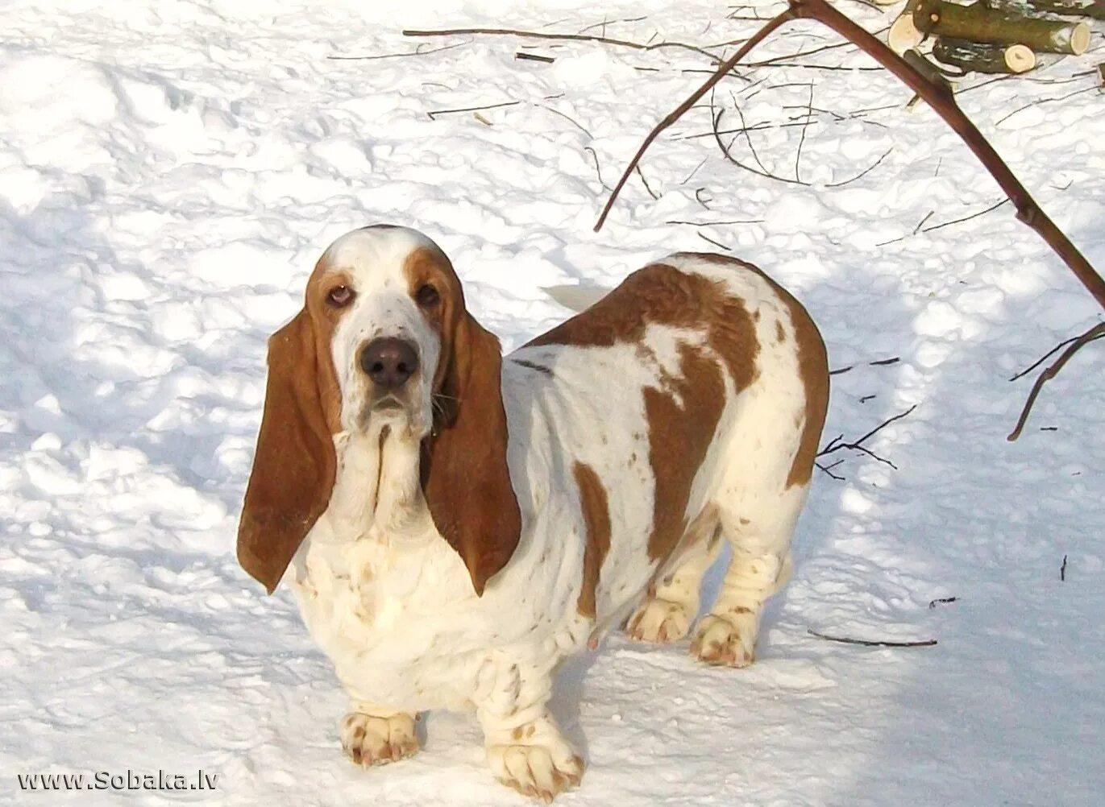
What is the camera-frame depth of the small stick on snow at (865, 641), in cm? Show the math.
Edges: (808, 634), (938, 644)
True size across the view ≈ 36.8 cm
Apparent size = √((938 − 808)² + (644 − 634)²) = 130 px
Focal length ≈ 1270 px
Distance from the camera = focal length × true size ÷ apparent size = 1270 × 36.8 ÷ 130 = 359.5 cm
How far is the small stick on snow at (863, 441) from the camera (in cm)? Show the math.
Edges: (817, 468), (918, 405)
True size across the view ≈ 45.3 cm
Apparent size = √((918 − 817)² + (468 − 405)²) = 119 px
Distance from the camera = focal length × true size ÷ apparent size = 1270 × 45.3 ÷ 119 = 483.5 cm
